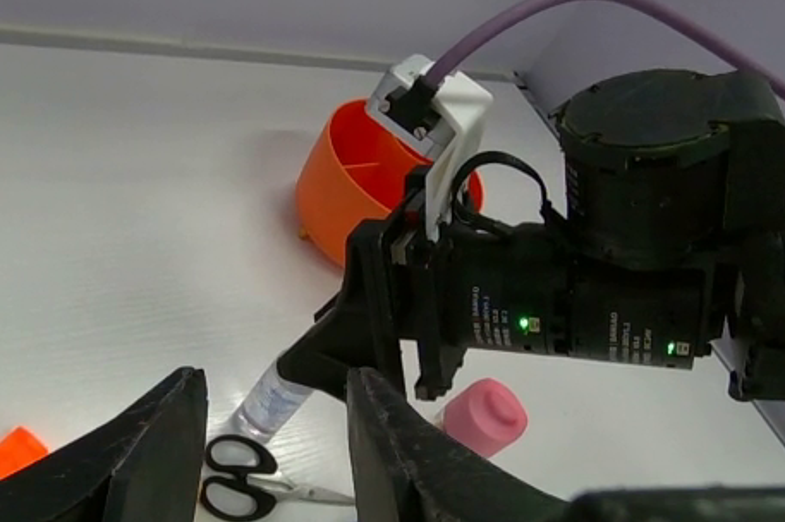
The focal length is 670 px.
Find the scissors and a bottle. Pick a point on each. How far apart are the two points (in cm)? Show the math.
Scissors: pixel (248, 488), depth ≈ 43.9 cm
Bottle: pixel (273, 399), depth ≈ 42.8 cm
Gap in the image plane ≈ 6.3 cm
Depth gap = 43.9 − 42.8 = 1.1 cm
Straight-line distance = √(gap in the image plane² + depth gap²) = √(6.3² + 1.1²) = 6.4 cm
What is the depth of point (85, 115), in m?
0.574
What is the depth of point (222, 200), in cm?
58.3
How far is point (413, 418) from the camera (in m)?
0.108
